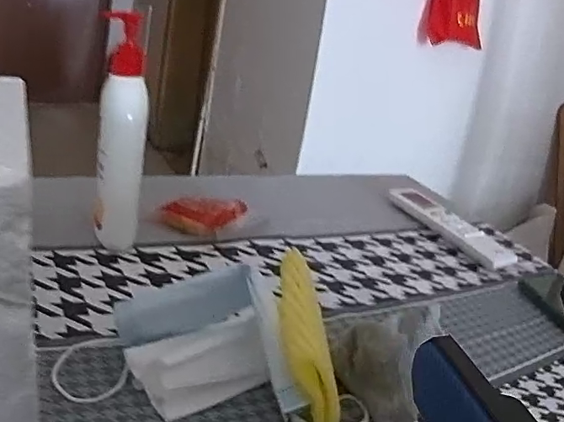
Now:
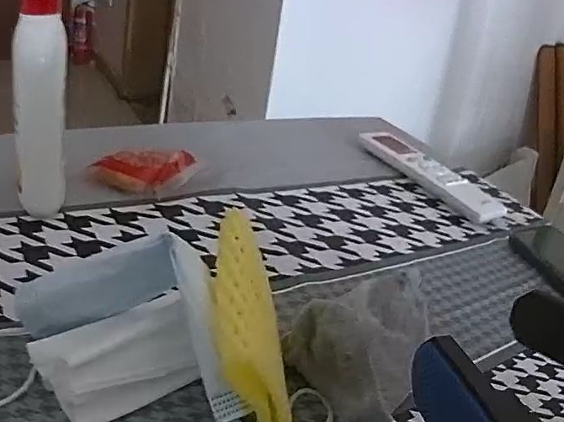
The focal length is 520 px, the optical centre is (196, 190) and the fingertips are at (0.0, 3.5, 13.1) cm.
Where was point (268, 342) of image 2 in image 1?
[323, 350]
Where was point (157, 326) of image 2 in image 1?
[233, 338]
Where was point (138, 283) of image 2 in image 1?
[219, 303]
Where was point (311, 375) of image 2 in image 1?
[351, 383]
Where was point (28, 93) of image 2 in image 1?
[115, 144]
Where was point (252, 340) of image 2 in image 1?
[314, 345]
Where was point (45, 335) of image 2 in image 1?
[138, 344]
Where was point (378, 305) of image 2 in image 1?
[405, 332]
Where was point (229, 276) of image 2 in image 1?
[293, 297]
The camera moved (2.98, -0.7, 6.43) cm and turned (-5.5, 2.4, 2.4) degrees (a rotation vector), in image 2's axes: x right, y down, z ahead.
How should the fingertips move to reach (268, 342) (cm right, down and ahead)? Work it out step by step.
In image 1: (323, 350)
Lens distortion: too large to triangulate
Depth ≈ 21.2 cm
Right of the camera ≈ 3.0 cm
Down from the camera ≈ 6.4 cm
From the fingertips = (right, down, depth) - fingertips = (3.0, 6.4, 21.2) - (0.0, 3.5, 13.1) = (3.0, 2.9, 8.1) cm
Between the fingers? no
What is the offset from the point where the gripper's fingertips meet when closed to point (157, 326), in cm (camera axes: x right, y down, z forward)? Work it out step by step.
In image 1: (233, 338)
Lens distortion: small
Without the rotation = (233, 338) rotated by (5.5, -2.4, -2.4) degrees = (216, 284)
Shift in x = 216 - 157 = 59 px
Pixels from centre = 216 - 196 = 20 px
Depth = (focal length · move right - pixels from centre · move ahead) / shift = (520 · 2.98 - 20 · 6.43) / 59 = (1549.6 - 128.6) / 59 = 1421 / 59 = 24.1 cm
Right of the camera ≈ -1.9 cm
Down from the camera ≈ 6.5 cm
From the fingertips = (right, down, depth) - fingertips = (-1.9, 6.5, 24.1) - (0.0, 3.5, 13.1) = (-1.9, 3.0, 11.0) cm
Between the fingers? no
